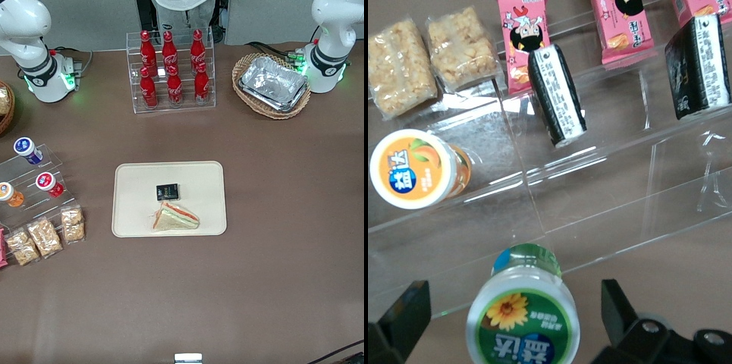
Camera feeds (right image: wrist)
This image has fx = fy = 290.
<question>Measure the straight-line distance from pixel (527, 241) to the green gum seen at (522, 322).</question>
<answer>3.4 inches</answer>
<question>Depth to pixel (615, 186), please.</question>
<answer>13.6 inches</answer>
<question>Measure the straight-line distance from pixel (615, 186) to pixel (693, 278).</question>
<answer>6.6 inches</answer>
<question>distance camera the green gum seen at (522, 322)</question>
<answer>5.3 inches</answer>
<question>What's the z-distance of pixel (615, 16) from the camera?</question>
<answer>12.1 inches</answer>
